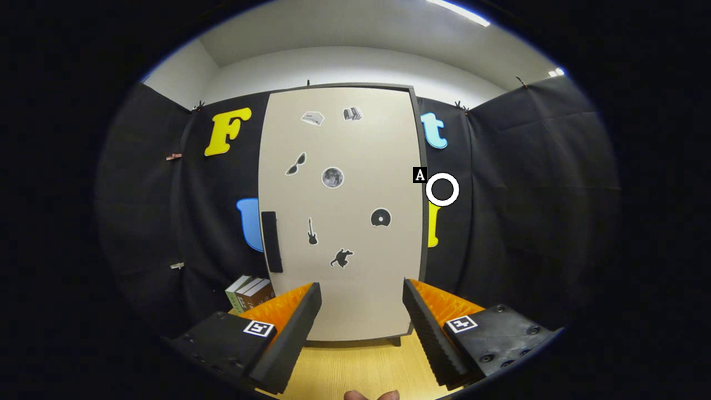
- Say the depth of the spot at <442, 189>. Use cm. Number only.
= 106.5
